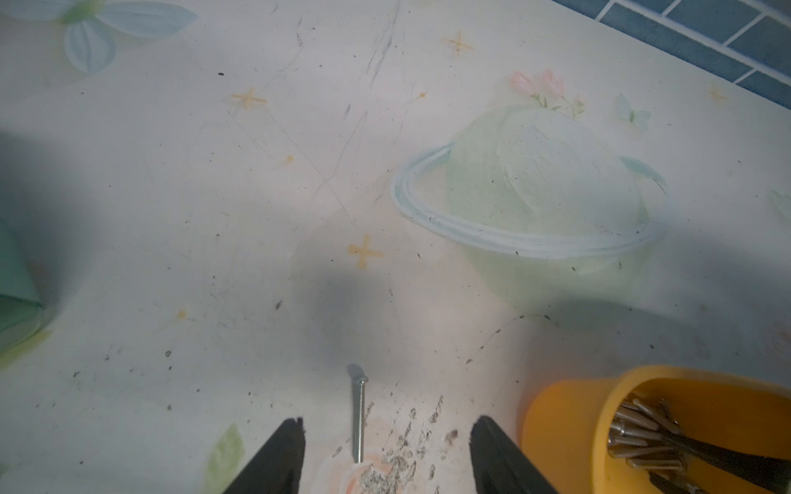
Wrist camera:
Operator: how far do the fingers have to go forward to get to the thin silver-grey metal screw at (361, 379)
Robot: Approximately 2.2 in.
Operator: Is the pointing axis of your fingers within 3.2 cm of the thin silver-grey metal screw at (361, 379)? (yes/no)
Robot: no
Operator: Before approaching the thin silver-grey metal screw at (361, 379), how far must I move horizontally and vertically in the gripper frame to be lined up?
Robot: 0.6 in to the left and 1.7 in down.
